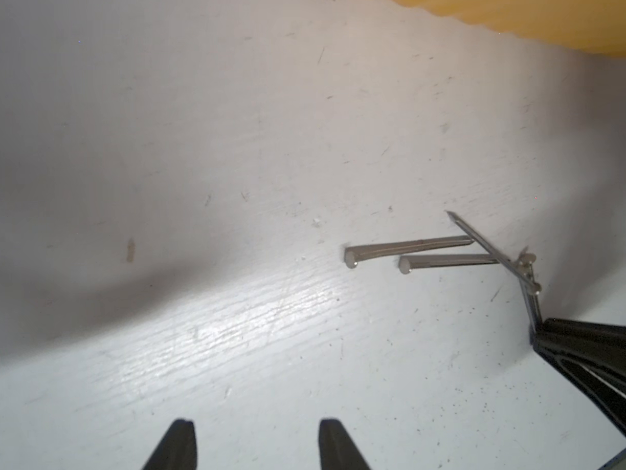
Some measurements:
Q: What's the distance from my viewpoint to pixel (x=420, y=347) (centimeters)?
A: Roughly 18.6 centimeters.
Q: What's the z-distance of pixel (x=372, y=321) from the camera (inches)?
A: The camera is 6.5 inches from pixel (x=372, y=321).
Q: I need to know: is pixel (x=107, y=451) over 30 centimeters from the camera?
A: no
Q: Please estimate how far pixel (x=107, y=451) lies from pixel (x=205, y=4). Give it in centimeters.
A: Just about 14.8 centimeters.
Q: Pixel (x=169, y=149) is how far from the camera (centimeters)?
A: 10.5 centimeters from the camera.
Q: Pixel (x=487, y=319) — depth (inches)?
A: Pixel (x=487, y=319) sits about 8.1 inches away.
